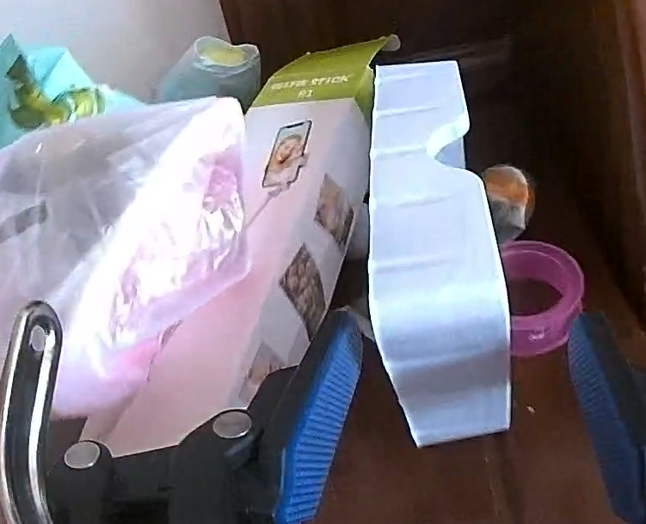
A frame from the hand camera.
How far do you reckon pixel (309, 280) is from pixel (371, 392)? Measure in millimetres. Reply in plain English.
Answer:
46 mm
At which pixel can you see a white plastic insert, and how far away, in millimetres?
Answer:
(438, 246), 117 mm
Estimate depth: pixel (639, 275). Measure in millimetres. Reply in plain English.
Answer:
The depth is 173 mm.
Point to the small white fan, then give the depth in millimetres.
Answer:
I don't see any small white fan in this image.
